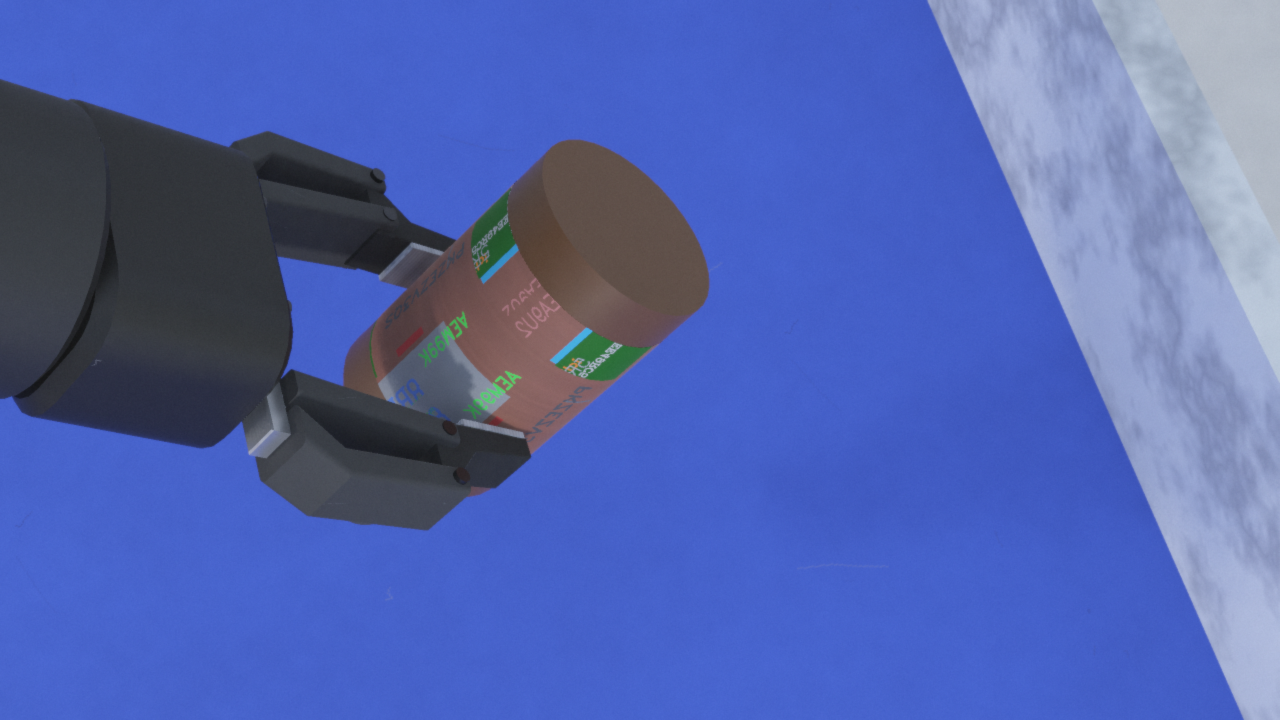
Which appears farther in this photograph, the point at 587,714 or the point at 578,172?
the point at 587,714

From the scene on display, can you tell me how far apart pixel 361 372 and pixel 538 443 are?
5.4 cm

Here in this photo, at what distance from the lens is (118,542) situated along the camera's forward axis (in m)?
0.678

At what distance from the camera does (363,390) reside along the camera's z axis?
53.9 centimetres

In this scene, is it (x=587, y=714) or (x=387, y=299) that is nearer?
(x=587, y=714)

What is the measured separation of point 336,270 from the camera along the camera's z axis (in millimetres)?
729

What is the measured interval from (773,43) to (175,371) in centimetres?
39.4

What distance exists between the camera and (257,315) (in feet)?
1.502

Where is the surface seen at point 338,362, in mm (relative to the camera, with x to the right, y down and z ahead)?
(-113, 1, 711)

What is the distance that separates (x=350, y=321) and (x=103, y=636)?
0.482ft

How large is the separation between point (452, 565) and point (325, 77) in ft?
0.721

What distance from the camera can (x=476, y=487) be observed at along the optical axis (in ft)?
1.806

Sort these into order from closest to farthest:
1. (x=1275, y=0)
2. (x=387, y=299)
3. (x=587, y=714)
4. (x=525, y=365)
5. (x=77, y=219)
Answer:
(x=77, y=219) → (x=525, y=365) → (x=587, y=714) → (x=387, y=299) → (x=1275, y=0)

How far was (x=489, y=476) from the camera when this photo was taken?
0.527 metres

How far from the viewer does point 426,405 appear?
0.527 metres

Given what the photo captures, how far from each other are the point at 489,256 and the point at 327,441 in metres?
0.072

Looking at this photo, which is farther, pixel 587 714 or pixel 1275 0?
pixel 1275 0

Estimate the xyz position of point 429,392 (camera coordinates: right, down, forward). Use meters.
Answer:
(-0.058, 0.009, 0.525)

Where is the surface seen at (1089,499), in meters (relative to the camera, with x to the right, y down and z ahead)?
(0.162, 0.050, 0.686)

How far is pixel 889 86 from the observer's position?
2.525 feet

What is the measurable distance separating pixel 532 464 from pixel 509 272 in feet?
0.649

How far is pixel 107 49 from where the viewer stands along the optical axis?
0.777 metres

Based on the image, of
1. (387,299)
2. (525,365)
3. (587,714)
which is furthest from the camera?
(387,299)
